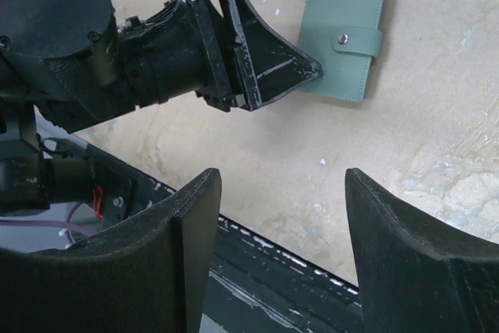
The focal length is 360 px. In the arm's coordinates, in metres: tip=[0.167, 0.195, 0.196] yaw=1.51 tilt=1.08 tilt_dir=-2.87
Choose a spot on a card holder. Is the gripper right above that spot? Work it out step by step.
Card holder: pixel (342, 61)
Spot straight below the gripper: (399, 172)
Error right in the image: about -0.042 m
Error up in the image: about 0.099 m
Image right, in the arm's axes = (cos(yaw), sin(yaw)) = (cos(1.51), sin(1.51)) = (0.061, 0.998)
Image up, in the arm's axes = (-sin(yaw), cos(yaw)) = (-0.998, 0.061)
Move = error right * image right + error up * image up = -0.042 * (0.061, 0.998) + 0.099 * (-0.998, 0.061) = (-0.101, -0.036) m
Goal = tip + move = (0.167, 0.195) + (-0.101, -0.036) = (0.066, 0.159) m
Distance to move = sqrt((-0.101)^2 + (-0.036)^2) = 0.107 m
Lined up (within 0.02 m)? 0.107 >= 0.02, so no
